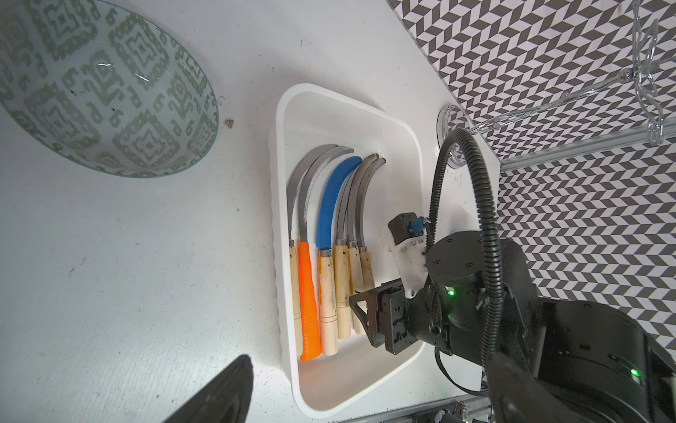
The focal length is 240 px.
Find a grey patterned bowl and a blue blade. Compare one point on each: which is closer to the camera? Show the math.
Grey patterned bowl: at (92, 92), depth ≈ 19.5 cm
Blue blade: at (335, 197), depth ≈ 37.1 cm
Depths: 19.5 < 37.1
Closer to the camera: grey patterned bowl
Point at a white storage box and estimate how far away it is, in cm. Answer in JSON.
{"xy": [329, 109], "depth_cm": 30.3}
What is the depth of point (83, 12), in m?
0.173
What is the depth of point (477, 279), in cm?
17.1
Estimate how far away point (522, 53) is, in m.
0.518
